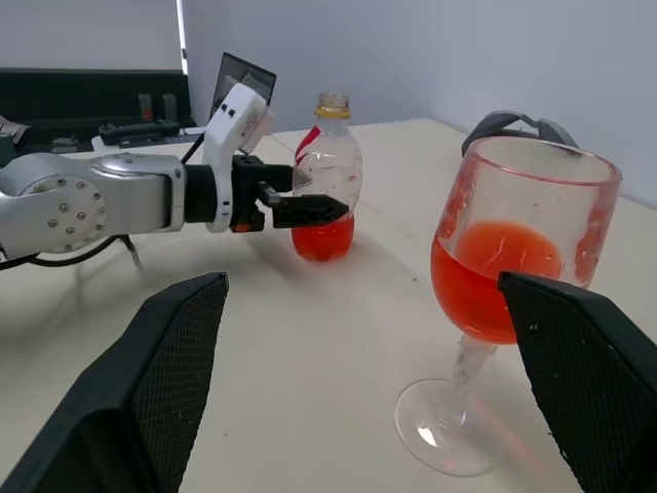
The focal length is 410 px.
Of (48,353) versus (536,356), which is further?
(48,353)

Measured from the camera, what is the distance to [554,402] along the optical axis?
80 millimetres

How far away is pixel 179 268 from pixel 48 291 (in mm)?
110

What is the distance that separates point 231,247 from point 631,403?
1.301 ft

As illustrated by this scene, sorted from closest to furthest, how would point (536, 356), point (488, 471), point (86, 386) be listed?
point (86, 386)
point (536, 356)
point (488, 471)

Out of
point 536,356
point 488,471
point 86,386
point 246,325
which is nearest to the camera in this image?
point 86,386

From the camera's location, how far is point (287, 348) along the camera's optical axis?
12.61 inches

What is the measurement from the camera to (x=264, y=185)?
1.157 ft

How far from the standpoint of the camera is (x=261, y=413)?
27.0 centimetres

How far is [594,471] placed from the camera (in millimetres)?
69

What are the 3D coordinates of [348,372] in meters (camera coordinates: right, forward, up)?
(0.020, 0.305, -0.094)

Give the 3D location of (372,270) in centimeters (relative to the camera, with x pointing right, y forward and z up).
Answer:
(5.1, 41.7, -2.4)

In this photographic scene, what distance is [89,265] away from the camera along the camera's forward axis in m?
0.39

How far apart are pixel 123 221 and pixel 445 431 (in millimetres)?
278

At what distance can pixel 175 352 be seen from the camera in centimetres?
7.0

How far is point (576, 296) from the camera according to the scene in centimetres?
7.8

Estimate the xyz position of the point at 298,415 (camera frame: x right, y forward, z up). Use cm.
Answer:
(-1.6, 27.1, -11.3)

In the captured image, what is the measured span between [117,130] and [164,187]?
78.9cm

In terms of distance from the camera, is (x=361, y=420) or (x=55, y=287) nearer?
(x=361, y=420)

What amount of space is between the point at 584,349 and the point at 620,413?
1.2 cm

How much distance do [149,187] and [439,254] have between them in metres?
0.22

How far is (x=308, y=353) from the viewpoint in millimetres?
317

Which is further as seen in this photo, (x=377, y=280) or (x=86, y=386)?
(x=377, y=280)
